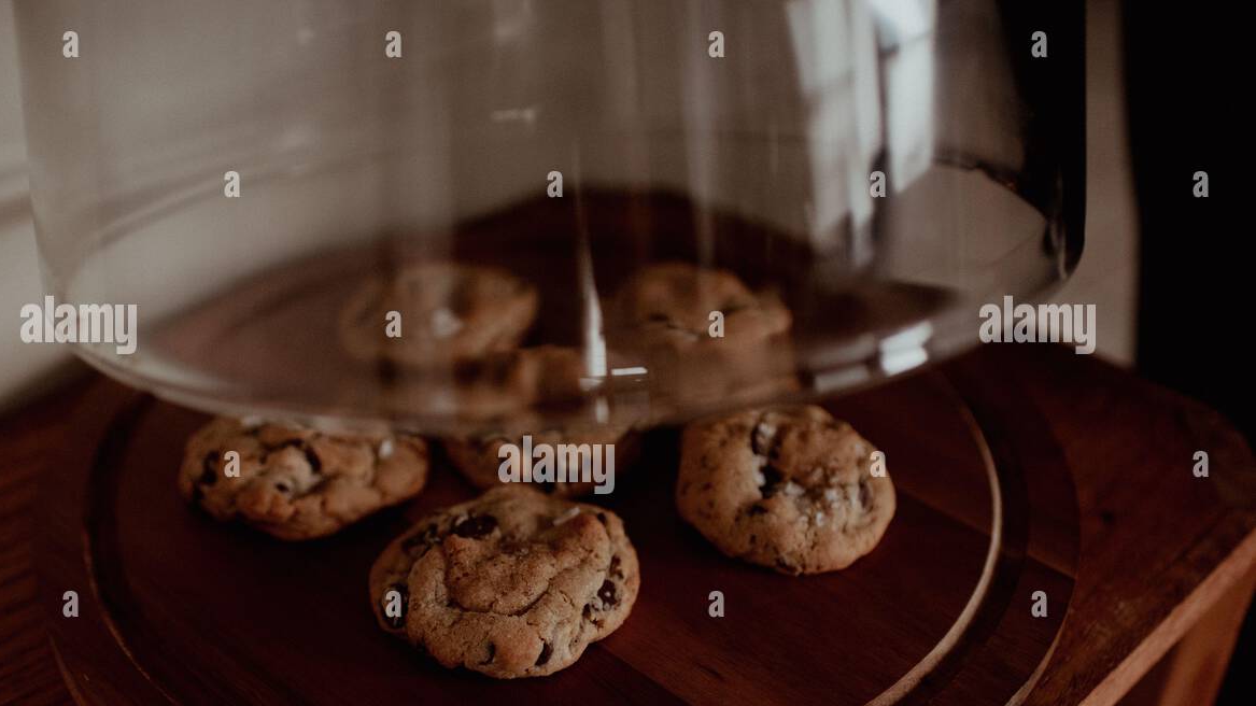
The distance from the camera to the chocolate chip cookie near column 506, row 582 comes out to 499 mm.
The longest measurement of the chocolate chip cookie near column 506, row 582 is around 81 mm.
